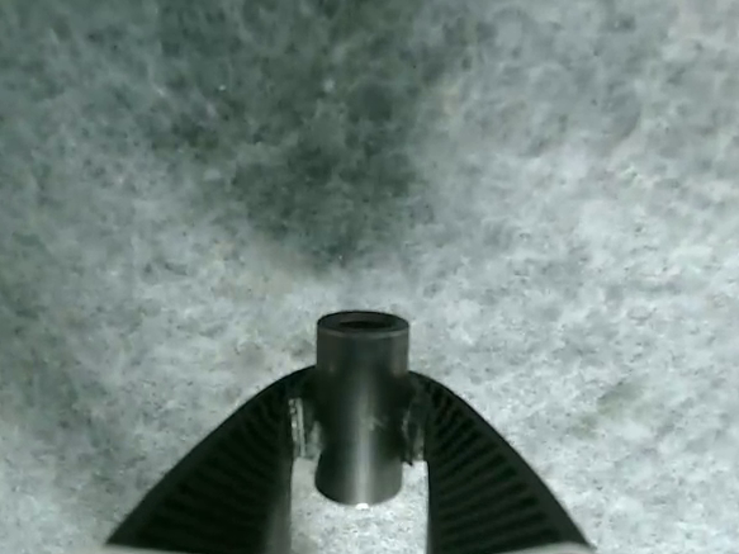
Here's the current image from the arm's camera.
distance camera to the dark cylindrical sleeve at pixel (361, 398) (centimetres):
11
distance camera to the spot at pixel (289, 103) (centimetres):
14
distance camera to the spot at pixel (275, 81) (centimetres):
14
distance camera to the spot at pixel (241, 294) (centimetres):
16
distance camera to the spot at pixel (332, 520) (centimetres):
19
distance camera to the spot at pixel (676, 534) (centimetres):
18
